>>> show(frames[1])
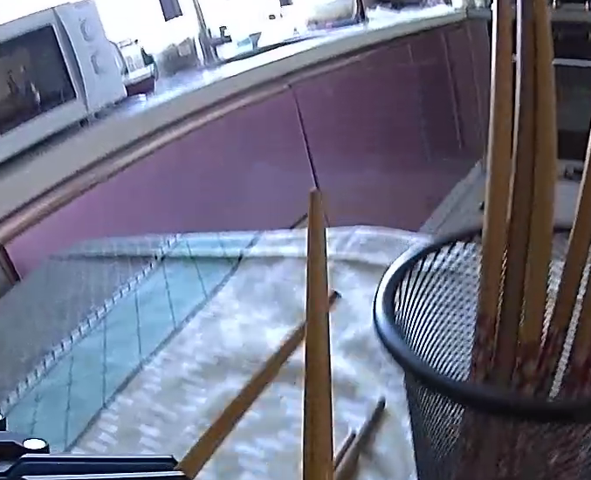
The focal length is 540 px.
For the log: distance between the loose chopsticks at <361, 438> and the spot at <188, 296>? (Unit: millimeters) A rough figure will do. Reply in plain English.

I get 193 mm.

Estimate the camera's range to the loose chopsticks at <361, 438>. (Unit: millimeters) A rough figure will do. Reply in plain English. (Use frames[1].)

It's roughly 214 mm from the lens.

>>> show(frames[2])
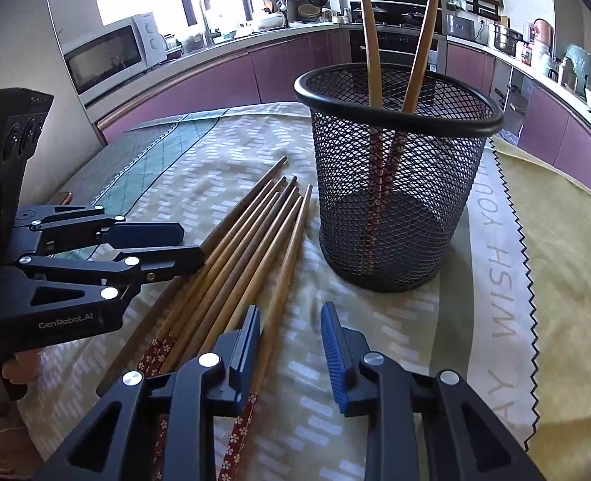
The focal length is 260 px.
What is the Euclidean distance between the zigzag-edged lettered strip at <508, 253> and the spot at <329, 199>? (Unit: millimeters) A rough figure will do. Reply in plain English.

roughly 132 mm

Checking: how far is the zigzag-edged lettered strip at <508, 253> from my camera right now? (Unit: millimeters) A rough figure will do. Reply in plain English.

Roughly 128 mm from the viewpoint.

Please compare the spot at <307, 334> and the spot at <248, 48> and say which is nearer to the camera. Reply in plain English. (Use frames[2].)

Pretty sure it's the spot at <307, 334>.

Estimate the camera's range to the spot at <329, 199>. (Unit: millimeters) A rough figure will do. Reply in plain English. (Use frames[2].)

Depth: 112 mm.

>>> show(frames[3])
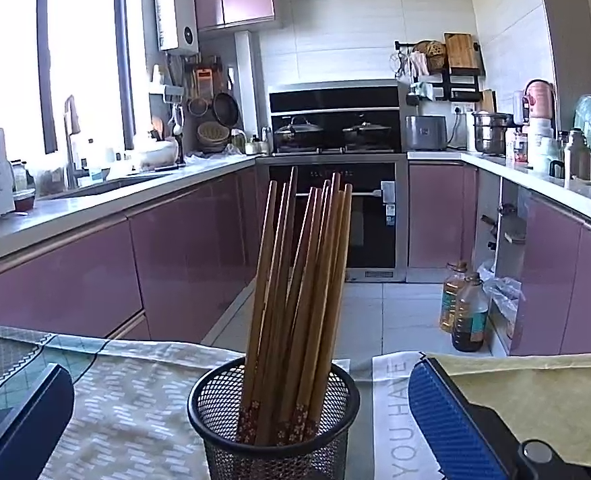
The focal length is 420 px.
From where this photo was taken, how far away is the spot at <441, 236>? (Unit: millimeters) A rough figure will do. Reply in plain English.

The spot at <441, 236> sits about 2321 mm away.

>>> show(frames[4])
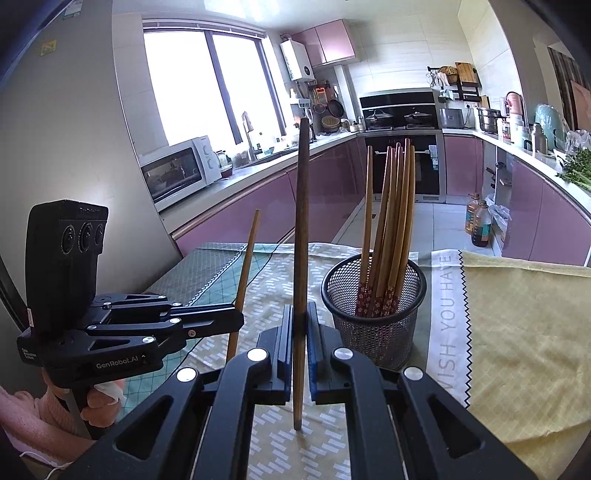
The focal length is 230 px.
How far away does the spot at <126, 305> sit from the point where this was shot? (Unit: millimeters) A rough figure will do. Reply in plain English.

The spot at <126, 305> sits about 137 mm away.

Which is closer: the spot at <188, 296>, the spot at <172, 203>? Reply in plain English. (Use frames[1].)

The nearer one is the spot at <188, 296>.

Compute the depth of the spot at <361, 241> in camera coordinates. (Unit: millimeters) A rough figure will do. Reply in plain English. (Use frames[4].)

Roughly 1743 mm from the viewpoint.

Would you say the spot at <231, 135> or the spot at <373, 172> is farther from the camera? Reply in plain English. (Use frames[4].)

The spot at <373, 172> lies farther out.

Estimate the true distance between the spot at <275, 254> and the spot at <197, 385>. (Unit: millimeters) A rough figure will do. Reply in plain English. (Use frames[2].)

96 mm or so.

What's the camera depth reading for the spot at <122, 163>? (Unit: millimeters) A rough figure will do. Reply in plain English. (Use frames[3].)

About 1940 mm from the camera.

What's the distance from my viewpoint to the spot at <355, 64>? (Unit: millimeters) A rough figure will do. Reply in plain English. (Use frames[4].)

It's 1902 mm away.

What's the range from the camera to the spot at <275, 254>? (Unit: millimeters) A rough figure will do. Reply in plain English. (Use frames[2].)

Somewhere near 151 mm.

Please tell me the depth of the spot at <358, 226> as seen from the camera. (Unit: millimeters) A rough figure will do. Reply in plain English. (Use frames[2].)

I'd say 106 mm.

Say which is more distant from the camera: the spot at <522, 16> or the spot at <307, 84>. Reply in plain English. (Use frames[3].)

The spot at <307, 84> is the farther one.

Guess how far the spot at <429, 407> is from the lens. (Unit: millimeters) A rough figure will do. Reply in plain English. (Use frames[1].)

Roughly 120 mm.

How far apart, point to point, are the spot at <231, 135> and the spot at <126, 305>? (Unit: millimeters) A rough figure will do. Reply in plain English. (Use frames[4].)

~1822 mm

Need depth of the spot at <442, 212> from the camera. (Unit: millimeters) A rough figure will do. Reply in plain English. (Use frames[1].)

1968 mm or so.

